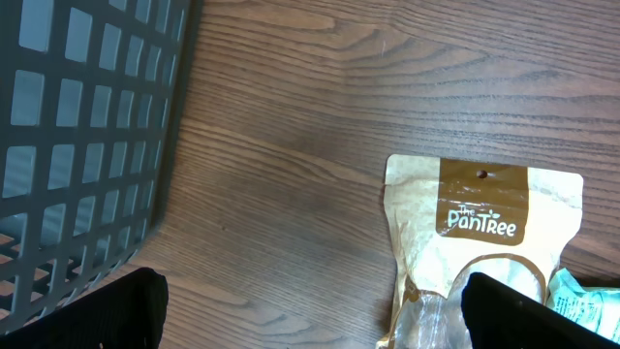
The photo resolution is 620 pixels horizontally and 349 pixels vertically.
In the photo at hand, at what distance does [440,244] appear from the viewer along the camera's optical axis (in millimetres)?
251

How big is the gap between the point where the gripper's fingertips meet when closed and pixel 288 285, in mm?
232

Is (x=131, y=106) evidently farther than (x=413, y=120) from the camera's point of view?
No

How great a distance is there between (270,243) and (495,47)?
0.263m

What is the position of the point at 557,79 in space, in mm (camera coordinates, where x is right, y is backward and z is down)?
(197, -250, -77)

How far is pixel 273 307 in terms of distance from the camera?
319 mm

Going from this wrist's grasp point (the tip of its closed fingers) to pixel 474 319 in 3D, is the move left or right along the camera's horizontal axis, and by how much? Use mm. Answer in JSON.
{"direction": "right", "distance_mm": 48}

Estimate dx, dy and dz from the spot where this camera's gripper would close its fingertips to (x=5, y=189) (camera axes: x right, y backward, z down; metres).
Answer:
(-0.144, -0.053, -0.027)

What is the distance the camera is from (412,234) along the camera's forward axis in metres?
0.256

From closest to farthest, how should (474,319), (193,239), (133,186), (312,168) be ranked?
(474,319)
(133,186)
(312,168)
(193,239)

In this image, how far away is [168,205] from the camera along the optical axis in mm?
328

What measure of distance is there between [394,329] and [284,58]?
0.842ft

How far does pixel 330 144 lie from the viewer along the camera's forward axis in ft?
0.949

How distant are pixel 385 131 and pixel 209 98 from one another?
170 millimetres

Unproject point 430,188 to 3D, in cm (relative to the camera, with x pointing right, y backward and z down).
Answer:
(9.9, -26.1, 1.1)

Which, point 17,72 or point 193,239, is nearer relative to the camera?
point 17,72

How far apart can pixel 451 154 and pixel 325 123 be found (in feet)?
0.371

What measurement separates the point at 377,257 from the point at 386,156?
3.70 inches

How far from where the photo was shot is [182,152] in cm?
31.8

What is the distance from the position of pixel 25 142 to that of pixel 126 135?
75mm

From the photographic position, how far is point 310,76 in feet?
0.937

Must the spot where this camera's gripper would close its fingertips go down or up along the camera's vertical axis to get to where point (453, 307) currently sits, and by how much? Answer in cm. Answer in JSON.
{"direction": "down", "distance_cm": 7.4}

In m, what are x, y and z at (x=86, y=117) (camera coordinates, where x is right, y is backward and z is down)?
(-0.132, -0.183, -0.034)

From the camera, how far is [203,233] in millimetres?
324

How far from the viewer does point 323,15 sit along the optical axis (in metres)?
0.278

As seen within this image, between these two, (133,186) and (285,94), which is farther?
(285,94)

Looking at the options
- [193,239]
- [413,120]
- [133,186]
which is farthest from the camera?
[193,239]
